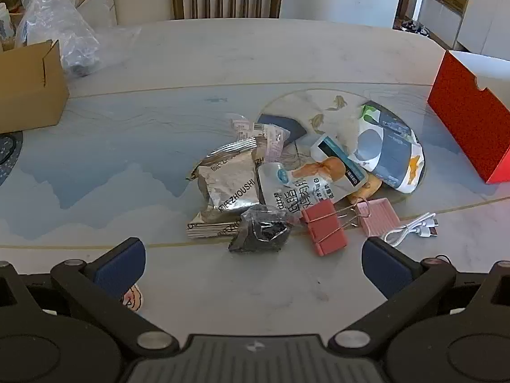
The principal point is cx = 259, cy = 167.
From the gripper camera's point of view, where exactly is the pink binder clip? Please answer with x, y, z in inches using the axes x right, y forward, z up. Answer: (2.7, 12.8, -2.5)
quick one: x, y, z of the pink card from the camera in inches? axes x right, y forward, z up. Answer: (5.7, 14.1, -2.6)
